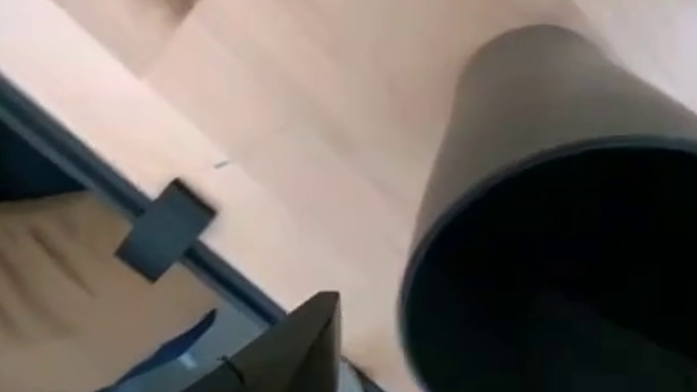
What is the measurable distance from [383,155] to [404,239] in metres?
0.041

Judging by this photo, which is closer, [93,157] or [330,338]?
[330,338]

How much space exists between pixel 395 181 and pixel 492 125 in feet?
0.409

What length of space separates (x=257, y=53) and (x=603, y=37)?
0.127 meters

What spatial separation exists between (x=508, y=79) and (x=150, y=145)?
165 millimetres

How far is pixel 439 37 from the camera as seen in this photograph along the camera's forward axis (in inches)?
8.17

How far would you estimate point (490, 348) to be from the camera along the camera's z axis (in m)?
0.135

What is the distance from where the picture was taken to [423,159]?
0.758ft

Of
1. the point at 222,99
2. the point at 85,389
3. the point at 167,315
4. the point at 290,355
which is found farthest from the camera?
the point at 85,389

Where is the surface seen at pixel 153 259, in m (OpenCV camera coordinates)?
(-0.092, 0.030, 0.272)

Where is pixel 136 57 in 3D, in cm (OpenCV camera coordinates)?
(-8.5, -5.5, 23.3)

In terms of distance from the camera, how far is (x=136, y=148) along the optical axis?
0.253 metres

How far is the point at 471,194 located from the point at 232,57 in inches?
6.31

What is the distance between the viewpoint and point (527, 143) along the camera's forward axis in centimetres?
9.1

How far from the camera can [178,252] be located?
0.882 feet

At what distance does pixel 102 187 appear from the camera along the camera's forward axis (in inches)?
10.46

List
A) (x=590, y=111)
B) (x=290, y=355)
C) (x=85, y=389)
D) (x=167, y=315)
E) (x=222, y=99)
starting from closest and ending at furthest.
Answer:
(x=290, y=355), (x=590, y=111), (x=222, y=99), (x=167, y=315), (x=85, y=389)

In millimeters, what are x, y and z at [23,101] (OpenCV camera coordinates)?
(-140, -41, 253)

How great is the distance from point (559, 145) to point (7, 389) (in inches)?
26.21

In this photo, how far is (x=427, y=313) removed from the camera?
0.122 m

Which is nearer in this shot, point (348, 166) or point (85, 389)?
point (348, 166)

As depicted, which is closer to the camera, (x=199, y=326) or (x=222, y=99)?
(x=222, y=99)

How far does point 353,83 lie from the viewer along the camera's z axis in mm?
221
